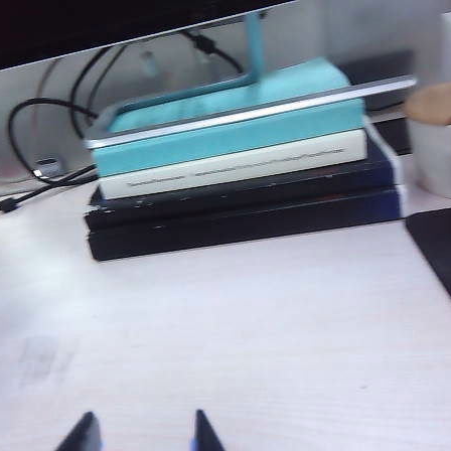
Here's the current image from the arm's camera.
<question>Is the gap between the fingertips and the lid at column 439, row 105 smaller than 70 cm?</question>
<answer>yes</answer>
